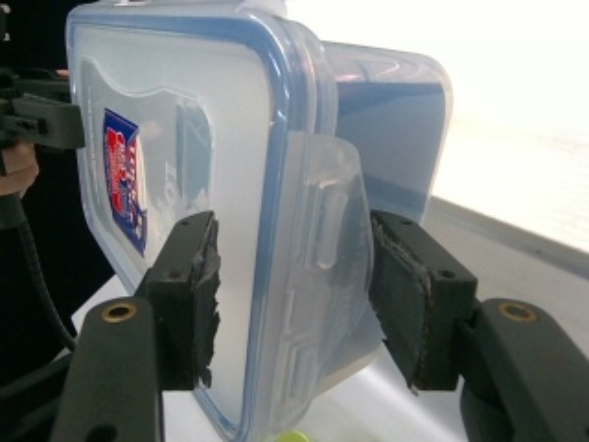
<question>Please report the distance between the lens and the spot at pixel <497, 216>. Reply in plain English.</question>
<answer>Roughly 36.7cm from the viewpoint.</answer>
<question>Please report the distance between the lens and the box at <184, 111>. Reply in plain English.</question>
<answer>Roughly 11.9cm from the viewpoint.</answer>
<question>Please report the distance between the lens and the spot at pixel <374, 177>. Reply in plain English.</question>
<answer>Roughly 10.8cm from the viewpoint.</answer>
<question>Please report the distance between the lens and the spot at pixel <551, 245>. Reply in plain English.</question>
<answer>Roughly 33.4cm from the viewpoint.</answer>
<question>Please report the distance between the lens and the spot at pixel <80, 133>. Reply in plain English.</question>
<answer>Roughly 20.8cm from the viewpoint.</answer>
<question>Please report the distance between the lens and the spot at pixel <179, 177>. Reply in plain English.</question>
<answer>Roughly 13.9cm from the viewpoint.</answer>
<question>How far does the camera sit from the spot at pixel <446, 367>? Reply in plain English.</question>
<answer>The depth is 7.6cm.</answer>
